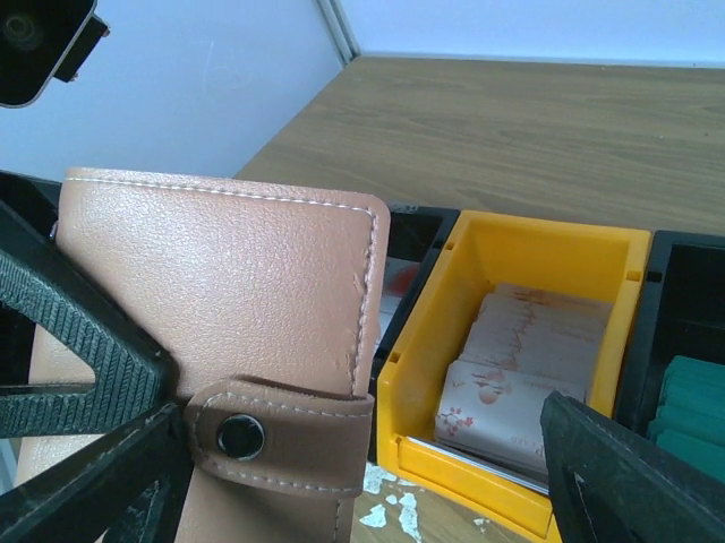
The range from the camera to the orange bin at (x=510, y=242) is 309 millimeters.
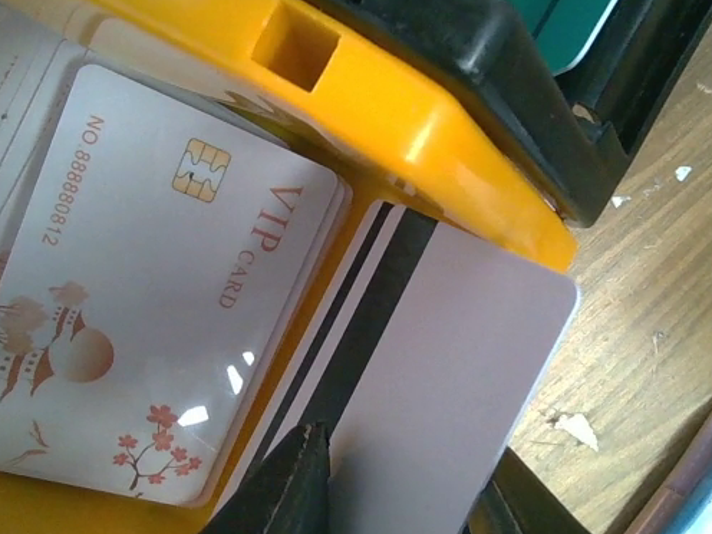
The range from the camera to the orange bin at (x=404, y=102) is 55 millimeters.
